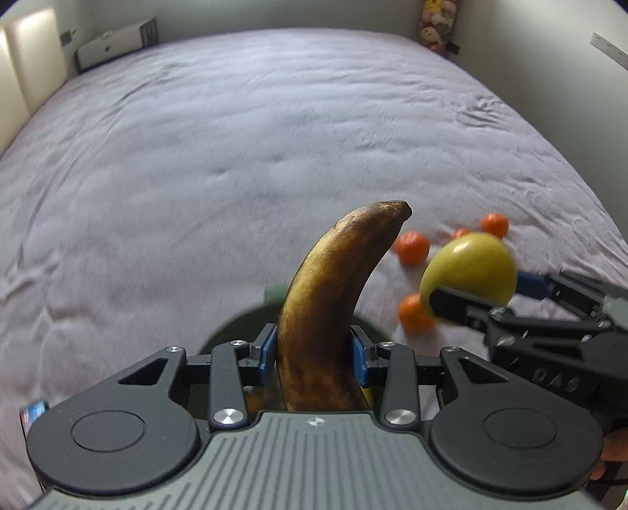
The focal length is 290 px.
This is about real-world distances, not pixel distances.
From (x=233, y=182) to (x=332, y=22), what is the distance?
6.698 feet

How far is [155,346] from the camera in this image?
0.297 metres

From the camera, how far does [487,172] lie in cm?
52.1

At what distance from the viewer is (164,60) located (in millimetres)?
867

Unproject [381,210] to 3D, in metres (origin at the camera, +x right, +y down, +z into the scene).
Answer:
(0.038, -0.030, 0.163)

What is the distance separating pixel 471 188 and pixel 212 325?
19.28 inches

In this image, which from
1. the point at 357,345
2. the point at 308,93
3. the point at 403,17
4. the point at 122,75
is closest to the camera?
the point at 357,345

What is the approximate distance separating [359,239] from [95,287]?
1.251ft

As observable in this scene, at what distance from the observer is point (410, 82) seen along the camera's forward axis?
767 millimetres

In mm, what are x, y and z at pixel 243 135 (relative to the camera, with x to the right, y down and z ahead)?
(-143, -250, 531)

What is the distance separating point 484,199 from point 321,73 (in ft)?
1.984

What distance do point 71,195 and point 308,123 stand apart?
52.2 centimetres

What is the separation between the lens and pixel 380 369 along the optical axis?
0.330 feet

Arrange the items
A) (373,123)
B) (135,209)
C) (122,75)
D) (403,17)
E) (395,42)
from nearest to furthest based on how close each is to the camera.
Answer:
(135,209)
(373,123)
(122,75)
(395,42)
(403,17)

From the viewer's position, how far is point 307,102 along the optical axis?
0.620m

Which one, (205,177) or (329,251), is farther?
(205,177)

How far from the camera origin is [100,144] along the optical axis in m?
0.525

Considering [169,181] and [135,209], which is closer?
[135,209]

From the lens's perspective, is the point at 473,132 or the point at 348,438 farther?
the point at 473,132

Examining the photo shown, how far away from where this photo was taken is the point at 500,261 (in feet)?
0.493

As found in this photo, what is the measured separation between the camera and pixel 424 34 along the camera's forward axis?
172.2 cm

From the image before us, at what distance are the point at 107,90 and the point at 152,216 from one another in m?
0.824

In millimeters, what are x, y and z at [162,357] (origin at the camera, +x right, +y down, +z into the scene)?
(-53, 33, 88)
